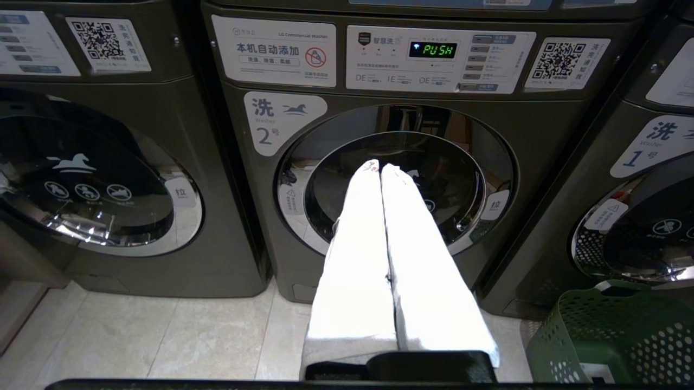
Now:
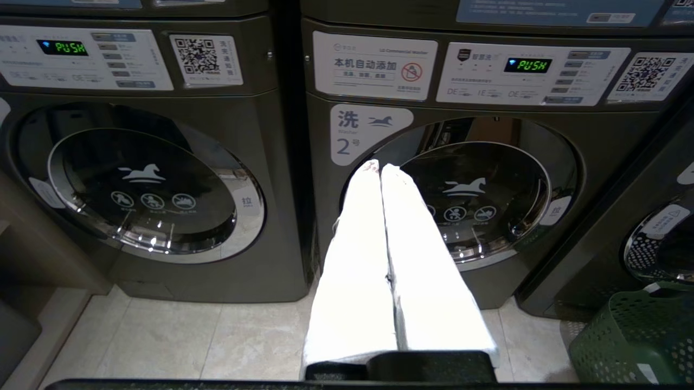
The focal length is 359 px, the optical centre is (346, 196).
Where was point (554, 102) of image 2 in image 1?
[469, 89]
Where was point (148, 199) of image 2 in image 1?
[83, 190]
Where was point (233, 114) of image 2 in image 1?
[149, 101]
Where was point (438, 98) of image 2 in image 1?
[348, 85]
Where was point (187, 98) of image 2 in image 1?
[97, 84]
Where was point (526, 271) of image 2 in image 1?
[479, 267]
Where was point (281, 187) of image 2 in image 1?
[215, 178]
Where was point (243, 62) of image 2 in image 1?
[147, 47]
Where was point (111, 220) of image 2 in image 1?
[50, 211]
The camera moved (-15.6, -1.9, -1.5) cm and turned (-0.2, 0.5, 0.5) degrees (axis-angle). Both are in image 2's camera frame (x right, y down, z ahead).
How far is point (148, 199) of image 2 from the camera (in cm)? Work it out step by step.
Match in image 1: (83, 190)
Lens distortion: small
Corrected for the turn = (83, 190) rotated by (0.2, -0.5, -0.5) degrees = (78, 191)
Shift in x = 78 − 148 = -70 px
Pixels from centre = 78 − 346 = -268 px
Depth = (focal length × move right − pixels from centre × move ahead) / shift = (359 × (-15.6) − (-268) × (-1.5)) / (-70) = (-5600.4 − 402) / (-70) = -6002.4 / (-70) = 85.7 cm
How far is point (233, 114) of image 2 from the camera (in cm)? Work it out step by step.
Match in image 1: (149, 101)
Lens distortion: small
Corrected for the turn = (149, 101) rotated by (0.2, -0.5, -0.5) degrees = (144, 101)
Shift in x = 144 − 233 = -89 px
Pixels from centre = 144 − 346 = -202 px
Depth = (focal length × move right − pixels from centre × move ahead) / shift = (359 × (-15.6) − (-202) × (-1.5)) / (-89) = (-5600.4 − 303) / (-89) = -5903.4 / (-89) = 66.3 cm
